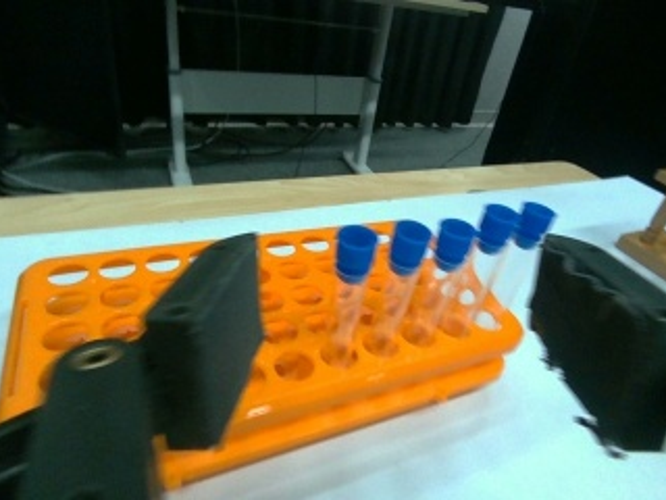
- How far would I have to move to get from the surface at [375, 426] to the orange rack at [71, 313] in a straight line? Measure in cm. Round it. Return JSON.
- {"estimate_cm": 16}
- Tell me: the orange rack at [71, 313] or the surface at [73, 48], which is nearer the camera? Return JSON.
- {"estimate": "orange rack at [71, 313]"}
- Camera-to-surface at [390, 390] range? Measure in cm. Round it. Return JSON.
- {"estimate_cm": 22}
